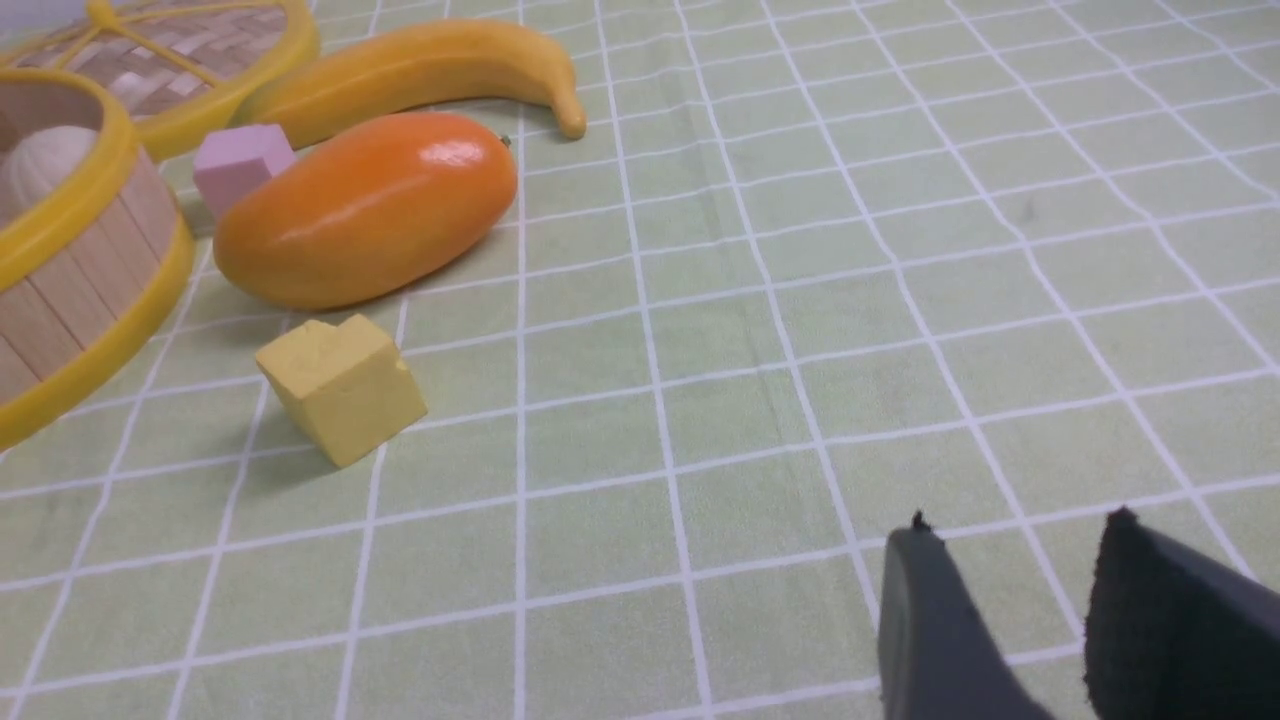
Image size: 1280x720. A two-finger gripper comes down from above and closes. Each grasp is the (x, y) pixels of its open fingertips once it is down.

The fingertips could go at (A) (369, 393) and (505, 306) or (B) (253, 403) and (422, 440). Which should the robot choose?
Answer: B

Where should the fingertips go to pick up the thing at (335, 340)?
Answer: [[272, 451], [425, 359]]

